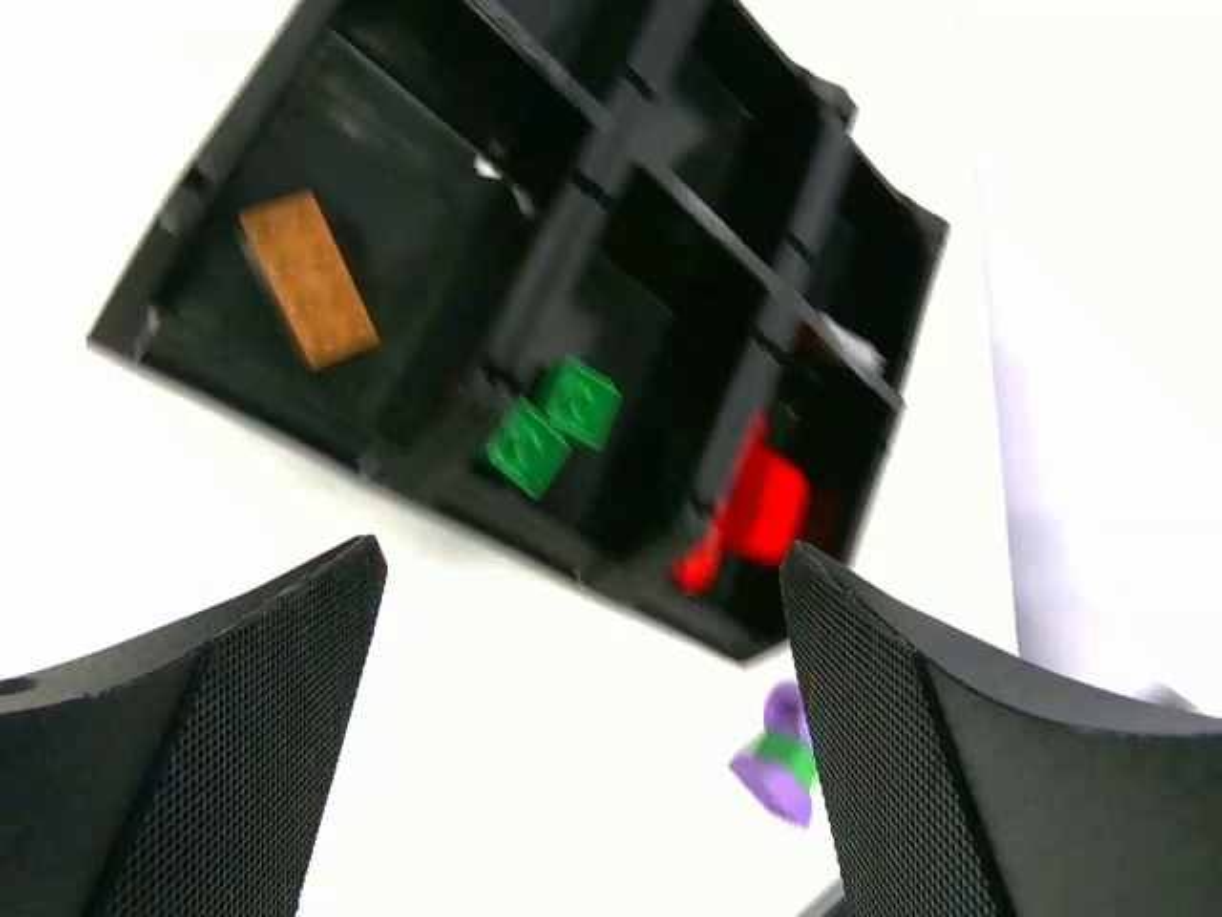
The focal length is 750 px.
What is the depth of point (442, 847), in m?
0.360
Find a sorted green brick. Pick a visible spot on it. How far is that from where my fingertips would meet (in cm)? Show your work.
Where the fingertips would meet: pixel (578, 552), depth ≈ 14.9 cm
Sorted green brick: pixel (524, 449), depth ≈ 35.6 cm
Forward = object depth - fingertip depth = 35.6 - 14.9 = 20.7 cm
Right of the fingertips ≈ -3.4 cm
Down from the fingertips ≈ -2.4 cm
Straight-line distance = √(forward² + right² + down²) = √(20.7² + (-3.4)² + (-2.4)²) = 21.1 cm
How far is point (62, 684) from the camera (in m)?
0.076
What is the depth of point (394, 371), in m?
0.340
